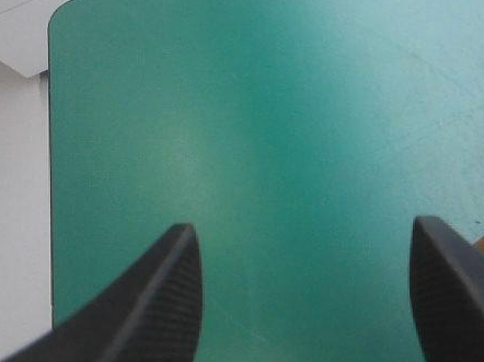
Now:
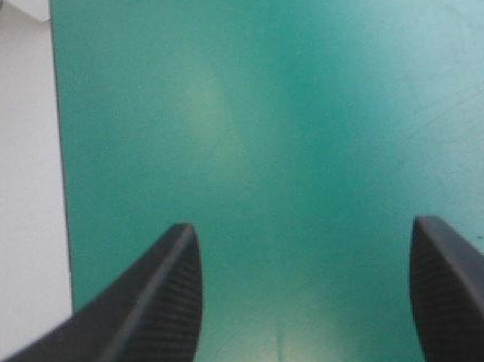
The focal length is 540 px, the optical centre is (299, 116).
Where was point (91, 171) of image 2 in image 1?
[80, 206]
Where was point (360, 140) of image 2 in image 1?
[334, 172]
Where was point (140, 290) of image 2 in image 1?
on the gripper
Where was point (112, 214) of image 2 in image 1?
[99, 247]
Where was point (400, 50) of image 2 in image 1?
[369, 92]
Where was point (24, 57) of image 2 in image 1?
[11, 109]
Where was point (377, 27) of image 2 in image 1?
[349, 72]
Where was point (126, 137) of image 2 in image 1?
[115, 173]
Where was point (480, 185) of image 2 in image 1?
[442, 211]
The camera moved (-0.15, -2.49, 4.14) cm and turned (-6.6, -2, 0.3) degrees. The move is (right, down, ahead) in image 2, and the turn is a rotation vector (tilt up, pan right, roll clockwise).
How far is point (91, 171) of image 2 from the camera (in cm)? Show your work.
Match in image 1: (80, 206)
Lens distortion: small
Corrected for the turn = (80, 206) rotated by (6.6, 2, -0.3) degrees = (105, 143)
Disparity in y = 143 − 171 = -28 px
Pixels from centre = 143 − 116 = 27 px
Depth = (focal length × move down − pixels from centre × move ahead) ÷ disparity = (540 × (-2.49) − 27 × 4.14) ÷ (-28) = (-1344.6 − 111.78) ÷ (-28) = -1456.38 ÷ (-28) = 52.0 cm
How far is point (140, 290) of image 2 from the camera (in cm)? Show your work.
Match in image 1: it moves with the camera, so can't triangulate
Estimated depth ≈ 8.8 cm
